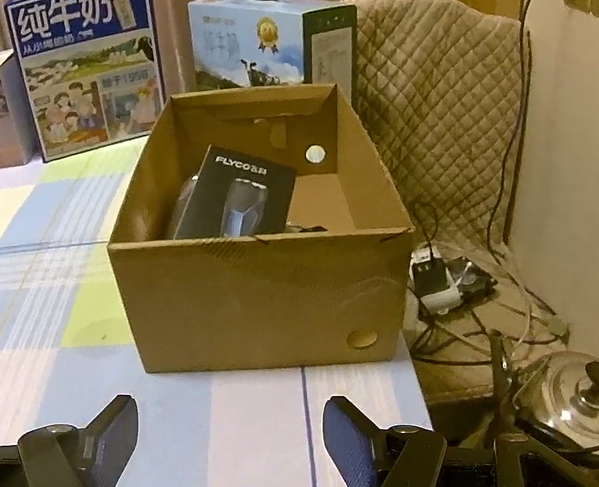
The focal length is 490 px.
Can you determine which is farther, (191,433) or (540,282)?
(540,282)

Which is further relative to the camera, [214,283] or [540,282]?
[540,282]

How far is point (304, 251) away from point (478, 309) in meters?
0.693

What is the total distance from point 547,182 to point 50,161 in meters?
0.932

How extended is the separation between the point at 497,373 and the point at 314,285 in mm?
427

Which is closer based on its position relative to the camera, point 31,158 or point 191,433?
point 191,433

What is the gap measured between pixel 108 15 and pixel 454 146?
0.691 metres

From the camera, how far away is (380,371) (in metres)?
0.399

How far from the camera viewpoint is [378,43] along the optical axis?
86.7 centimetres

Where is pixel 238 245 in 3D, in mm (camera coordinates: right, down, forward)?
(-40, 1, 328)

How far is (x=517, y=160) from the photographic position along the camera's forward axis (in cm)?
101.4

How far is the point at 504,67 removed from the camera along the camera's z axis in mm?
907

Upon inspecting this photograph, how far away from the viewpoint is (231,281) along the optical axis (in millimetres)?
344

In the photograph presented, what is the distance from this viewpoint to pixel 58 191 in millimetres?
661

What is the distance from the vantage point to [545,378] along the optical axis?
588 millimetres

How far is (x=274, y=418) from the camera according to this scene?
36.1 centimetres

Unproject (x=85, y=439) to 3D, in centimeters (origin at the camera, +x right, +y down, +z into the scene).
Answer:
(-4.1, 3.8, 8.6)

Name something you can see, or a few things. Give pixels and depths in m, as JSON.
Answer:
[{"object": "padded chair", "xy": [438, 93], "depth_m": 0.921}, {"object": "light blue milk case", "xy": [272, 39], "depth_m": 0.710}, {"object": "steel kettle", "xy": [578, 399], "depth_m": 0.540}, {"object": "black Flyco package", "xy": [242, 199], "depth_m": 0.398}, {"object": "tall blue milk carton case", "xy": [88, 66], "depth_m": 0.694}, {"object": "open cardboard box", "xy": [265, 293], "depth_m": 0.353}]
